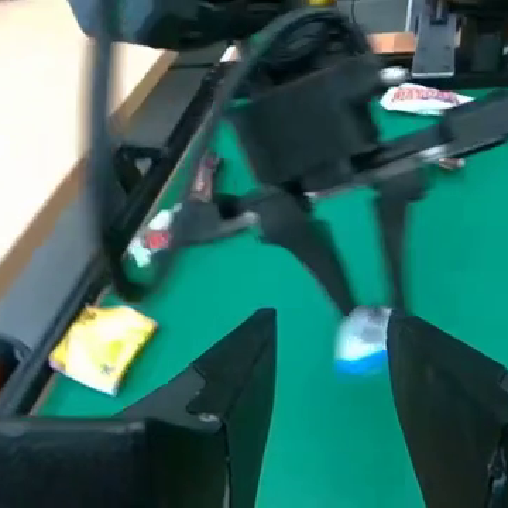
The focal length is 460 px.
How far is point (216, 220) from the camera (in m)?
0.244
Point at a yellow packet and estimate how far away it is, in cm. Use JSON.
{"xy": [109, 332], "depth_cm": 39.1}
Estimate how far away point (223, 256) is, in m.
0.444
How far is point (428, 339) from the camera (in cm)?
8.8
